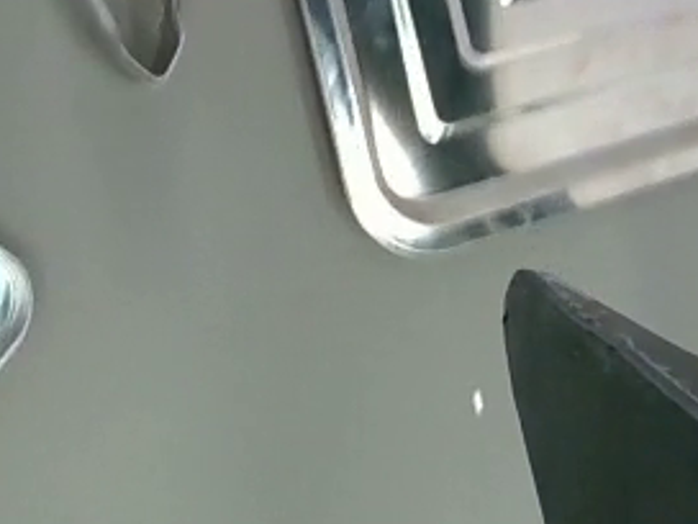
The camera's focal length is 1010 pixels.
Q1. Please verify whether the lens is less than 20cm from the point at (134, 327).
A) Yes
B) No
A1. B)

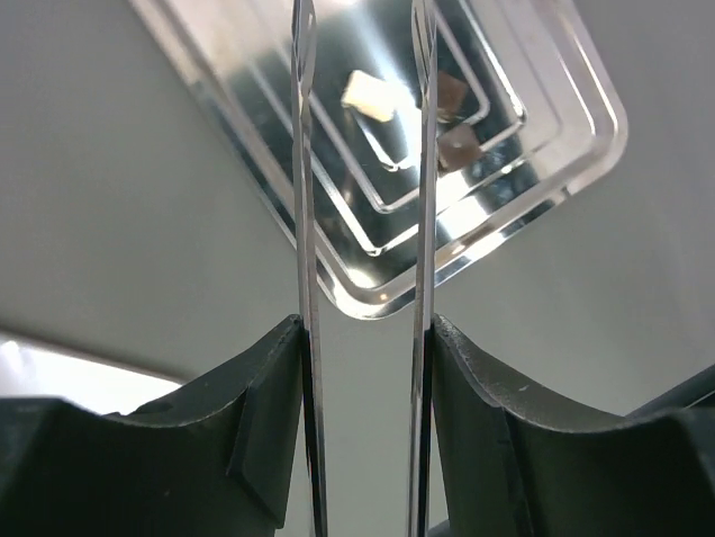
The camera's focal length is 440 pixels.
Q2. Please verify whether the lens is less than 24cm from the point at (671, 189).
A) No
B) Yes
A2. A)

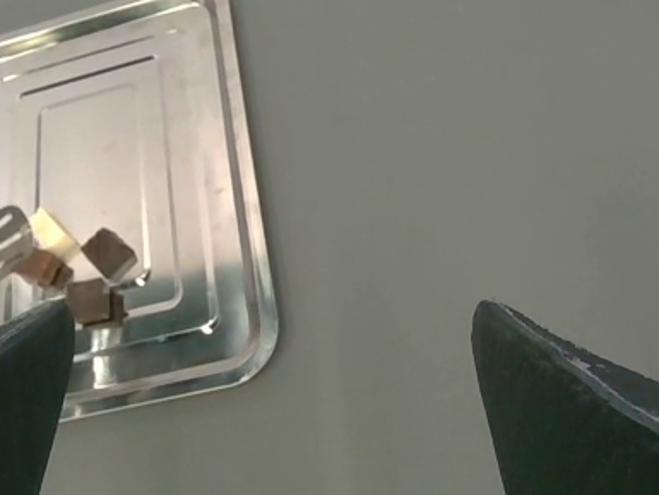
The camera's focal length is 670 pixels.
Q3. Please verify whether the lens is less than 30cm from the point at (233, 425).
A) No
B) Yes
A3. A)

